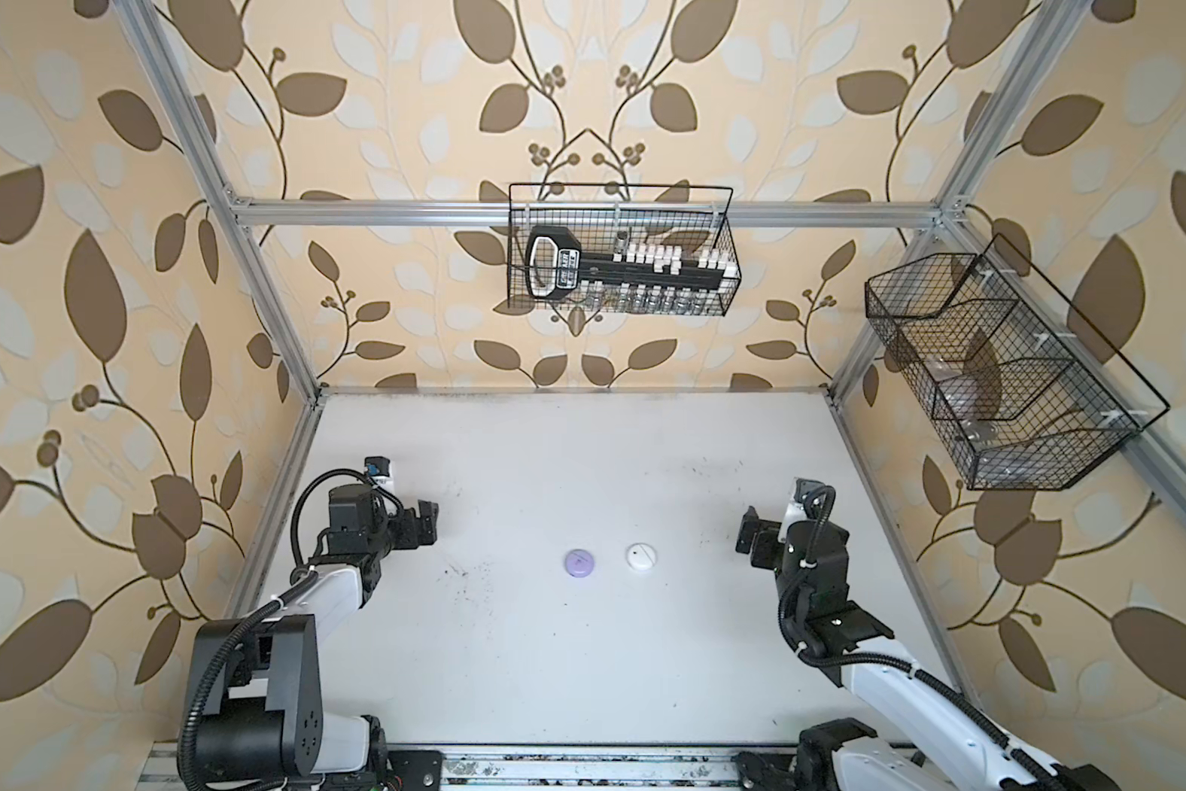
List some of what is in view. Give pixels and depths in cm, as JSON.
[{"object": "purple earbud charging case", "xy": [579, 563], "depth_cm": 94.3}, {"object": "white earbud charging case", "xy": [642, 556], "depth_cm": 95.5}]
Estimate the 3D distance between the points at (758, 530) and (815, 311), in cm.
56.2
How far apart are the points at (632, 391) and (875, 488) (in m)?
0.528
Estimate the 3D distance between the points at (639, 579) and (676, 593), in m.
0.069
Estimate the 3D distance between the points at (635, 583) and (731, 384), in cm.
55.0
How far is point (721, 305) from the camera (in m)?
0.924
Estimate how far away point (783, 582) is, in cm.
69.6
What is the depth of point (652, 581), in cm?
94.1
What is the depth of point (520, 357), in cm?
119.8
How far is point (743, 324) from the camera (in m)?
1.129
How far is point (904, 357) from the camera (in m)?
0.824
